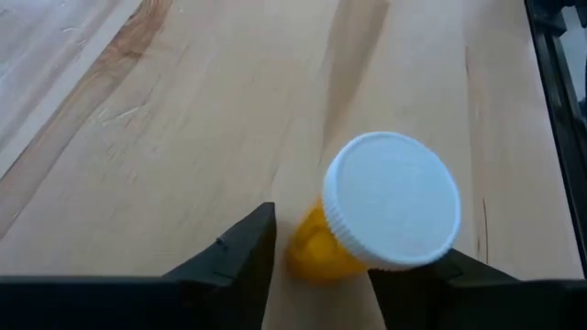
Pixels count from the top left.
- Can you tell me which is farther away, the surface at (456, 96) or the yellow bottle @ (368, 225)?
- the surface at (456, 96)
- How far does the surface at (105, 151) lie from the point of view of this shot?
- 10.7 centimetres
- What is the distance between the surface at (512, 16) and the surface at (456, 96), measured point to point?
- 9.8 centimetres
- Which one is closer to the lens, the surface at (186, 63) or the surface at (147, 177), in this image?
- the surface at (147, 177)
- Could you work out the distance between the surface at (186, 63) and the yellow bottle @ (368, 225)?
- 11.3 centimetres
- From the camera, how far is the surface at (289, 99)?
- 13.3 centimetres
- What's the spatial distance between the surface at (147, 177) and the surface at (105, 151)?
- 1.8 centimetres
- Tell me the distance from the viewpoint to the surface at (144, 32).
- 13.2 centimetres
